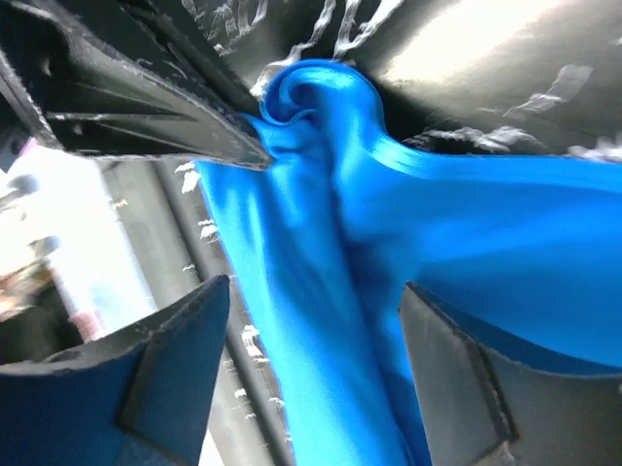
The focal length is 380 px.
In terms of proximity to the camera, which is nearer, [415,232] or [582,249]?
[582,249]

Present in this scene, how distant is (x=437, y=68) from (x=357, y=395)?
0.125 meters

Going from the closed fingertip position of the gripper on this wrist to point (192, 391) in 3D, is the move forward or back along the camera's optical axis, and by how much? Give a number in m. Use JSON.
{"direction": "back", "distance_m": 0.042}

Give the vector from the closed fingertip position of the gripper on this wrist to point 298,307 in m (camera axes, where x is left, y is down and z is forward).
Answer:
(0.005, 0.009, 0.007)

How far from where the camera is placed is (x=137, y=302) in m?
0.422

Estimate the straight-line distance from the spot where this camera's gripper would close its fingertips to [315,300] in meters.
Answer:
0.010

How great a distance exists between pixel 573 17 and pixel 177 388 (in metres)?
0.138

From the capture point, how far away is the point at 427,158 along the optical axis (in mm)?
122

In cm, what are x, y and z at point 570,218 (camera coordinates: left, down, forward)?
(-7.3, -0.5, 10.8)

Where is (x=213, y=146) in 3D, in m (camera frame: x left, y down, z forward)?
(0.038, -0.034, 0.143)

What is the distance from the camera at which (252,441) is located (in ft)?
1.069

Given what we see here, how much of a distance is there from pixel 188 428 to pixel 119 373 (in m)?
0.045

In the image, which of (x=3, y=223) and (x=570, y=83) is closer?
(x=570, y=83)

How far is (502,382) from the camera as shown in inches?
2.63

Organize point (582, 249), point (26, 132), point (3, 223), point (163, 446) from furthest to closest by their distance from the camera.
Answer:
1. point (3, 223)
2. point (26, 132)
3. point (582, 249)
4. point (163, 446)

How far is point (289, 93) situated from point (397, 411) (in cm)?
14.2

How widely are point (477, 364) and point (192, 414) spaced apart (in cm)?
7.8

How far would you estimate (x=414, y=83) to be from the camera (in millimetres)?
129

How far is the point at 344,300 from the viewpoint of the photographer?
0.158m

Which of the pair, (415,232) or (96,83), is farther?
(415,232)

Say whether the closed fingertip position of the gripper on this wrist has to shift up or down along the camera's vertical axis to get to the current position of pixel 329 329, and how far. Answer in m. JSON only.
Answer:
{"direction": "down", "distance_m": 0.018}

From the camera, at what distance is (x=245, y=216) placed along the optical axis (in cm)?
16.4

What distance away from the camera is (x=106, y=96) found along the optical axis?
126 mm

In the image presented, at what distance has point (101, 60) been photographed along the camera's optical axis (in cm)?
10.8

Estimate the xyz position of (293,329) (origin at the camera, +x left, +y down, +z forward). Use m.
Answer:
(0.009, 0.038, 0.157)

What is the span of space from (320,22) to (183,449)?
0.152 metres

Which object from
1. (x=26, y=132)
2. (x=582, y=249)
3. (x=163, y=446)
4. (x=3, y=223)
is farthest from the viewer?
(x=3, y=223)
